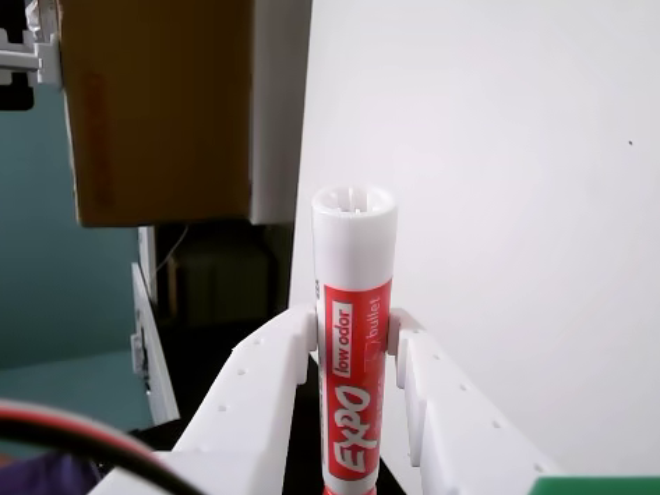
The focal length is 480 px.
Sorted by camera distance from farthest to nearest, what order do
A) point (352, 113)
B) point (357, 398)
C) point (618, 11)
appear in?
point (352, 113), point (618, 11), point (357, 398)

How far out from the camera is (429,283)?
13.81 inches

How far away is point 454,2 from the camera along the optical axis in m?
0.300

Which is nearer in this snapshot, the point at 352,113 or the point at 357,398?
the point at 357,398

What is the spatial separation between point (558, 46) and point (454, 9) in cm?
8.9

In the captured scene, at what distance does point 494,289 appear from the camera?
0.957 ft

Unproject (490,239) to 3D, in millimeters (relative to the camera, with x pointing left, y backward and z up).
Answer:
(-97, -290, 5)

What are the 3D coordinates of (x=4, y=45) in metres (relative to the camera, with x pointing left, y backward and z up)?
(0.458, -0.713, 0.286)

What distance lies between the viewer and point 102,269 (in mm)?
4134

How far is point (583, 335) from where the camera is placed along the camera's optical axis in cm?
23.8

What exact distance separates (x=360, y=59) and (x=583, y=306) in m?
0.274

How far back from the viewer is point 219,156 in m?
0.819

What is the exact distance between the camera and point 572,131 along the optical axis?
0.762ft

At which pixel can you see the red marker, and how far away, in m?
(353, 375), 0.146 m

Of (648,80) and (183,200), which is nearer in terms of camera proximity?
(648,80)

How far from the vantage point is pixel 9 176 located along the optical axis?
3543 millimetres

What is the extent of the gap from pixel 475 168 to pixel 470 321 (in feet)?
0.327

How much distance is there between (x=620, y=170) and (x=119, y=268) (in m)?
4.411
